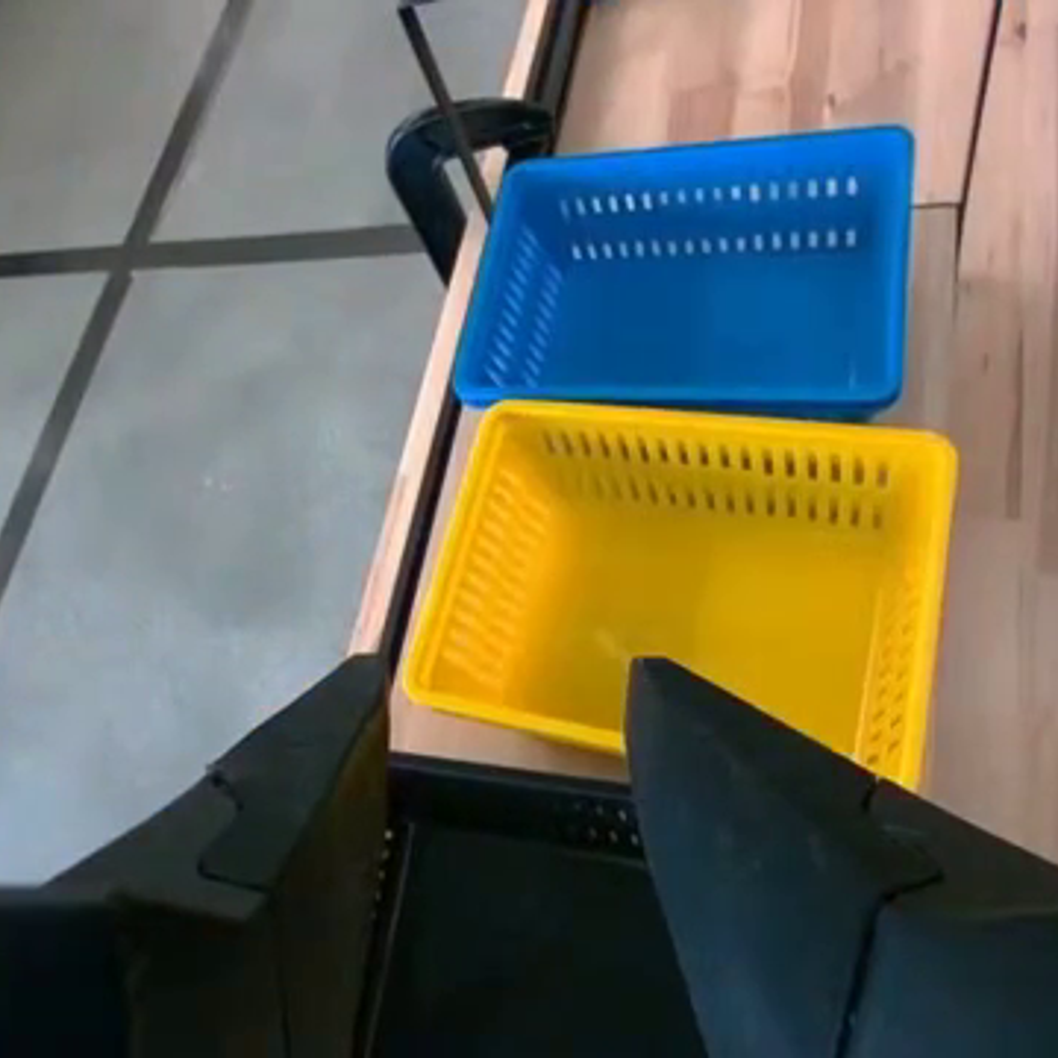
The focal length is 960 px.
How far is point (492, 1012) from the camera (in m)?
0.338
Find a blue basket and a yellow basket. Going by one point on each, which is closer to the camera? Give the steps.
Blue basket: pixel (697, 265), depth: about 40.9 cm
Yellow basket: pixel (715, 542), depth: about 36.3 cm
Comparison: 36.3 < 40.9
Closer to the camera: yellow basket
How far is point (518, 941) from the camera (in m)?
0.344
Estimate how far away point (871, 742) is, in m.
0.299
